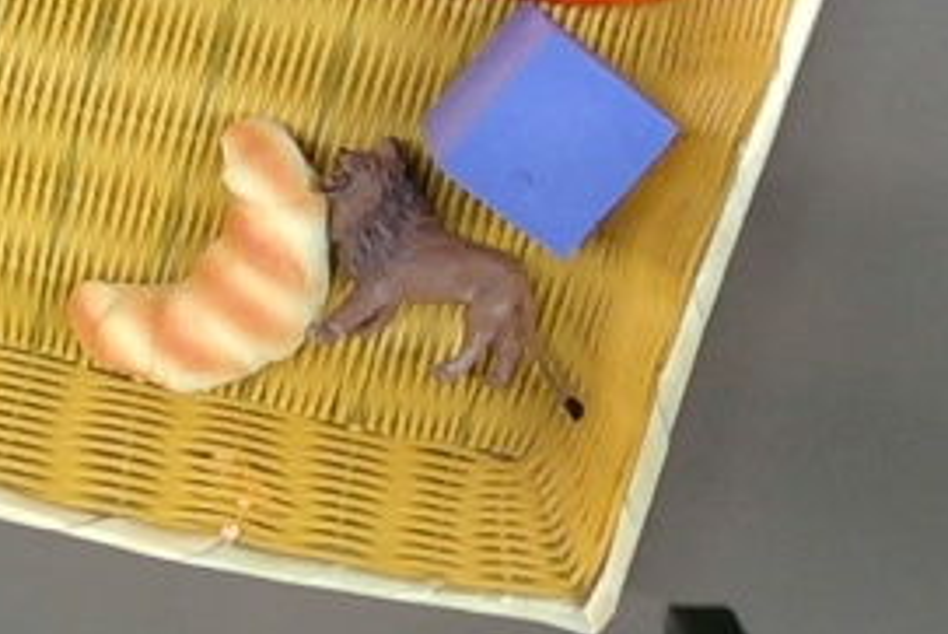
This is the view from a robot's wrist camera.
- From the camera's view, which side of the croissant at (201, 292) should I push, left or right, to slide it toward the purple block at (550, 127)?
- left
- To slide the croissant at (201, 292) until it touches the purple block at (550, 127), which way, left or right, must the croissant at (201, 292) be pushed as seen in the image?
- right
